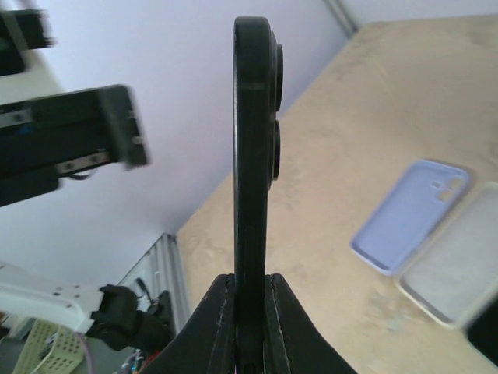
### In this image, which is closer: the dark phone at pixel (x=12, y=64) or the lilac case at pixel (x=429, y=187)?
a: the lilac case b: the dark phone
b

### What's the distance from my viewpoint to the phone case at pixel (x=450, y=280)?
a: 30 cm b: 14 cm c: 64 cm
a

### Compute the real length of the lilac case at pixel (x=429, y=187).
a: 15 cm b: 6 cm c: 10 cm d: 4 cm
a

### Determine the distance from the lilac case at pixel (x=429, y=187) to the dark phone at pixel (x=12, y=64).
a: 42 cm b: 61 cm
a

